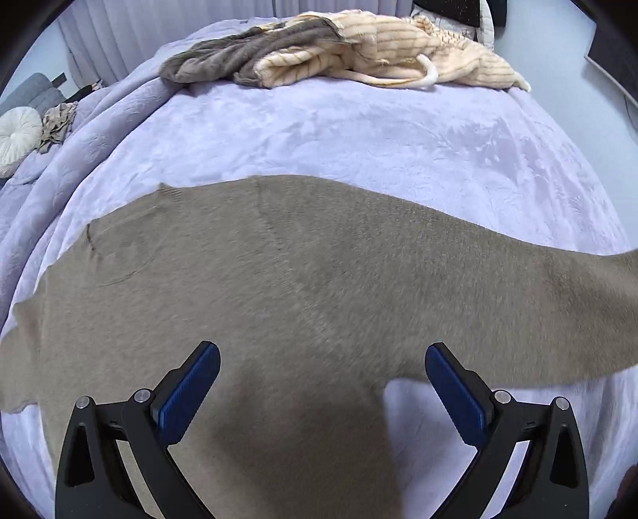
1. what is distance of the point at column 211, row 246 to the camera
Approx. 189 mm
2. Is the point at column 402, row 453 less than 200 mm out from the lens? (Y/N)
Y
3. the point at column 422, row 398 further from lens than the point at column 420, row 248
(Y/N)
N
4. Report the depth value at the point at column 115, row 257.
Approx. 188 mm
5. Please tell me the depth of the point at column 438, row 258 as seen from the camera.
Approx. 182 mm
6. So how far is the point at column 420, row 248 from the point at column 384, row 207?
Approx. 46 mm
7. Tell me the distance from the viewpoint to the point at column 384, row 207.
Approx. 198 mm
